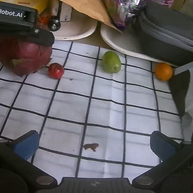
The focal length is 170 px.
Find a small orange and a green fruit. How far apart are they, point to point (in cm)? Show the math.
Small orange: pixel (163, 71), depth ≈ 24.7 cm
Green fruit: pixel (111, 62), depth ≈ 23.7 cm
Gap across the image ≈ 8.4 cm
Depth gap = 24.7 − 23.7 = 1.0 cm
Total distance = √(gap across the image² + depth gap²) = √(8.4² + 1.0²) = 8.5 cm
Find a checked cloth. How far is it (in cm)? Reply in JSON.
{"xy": [75, 105], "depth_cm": 20.3}
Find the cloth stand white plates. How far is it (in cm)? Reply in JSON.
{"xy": [120, 44], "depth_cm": 27.4}
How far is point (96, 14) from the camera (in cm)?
26.6
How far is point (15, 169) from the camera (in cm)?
6.2
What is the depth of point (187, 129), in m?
0.19
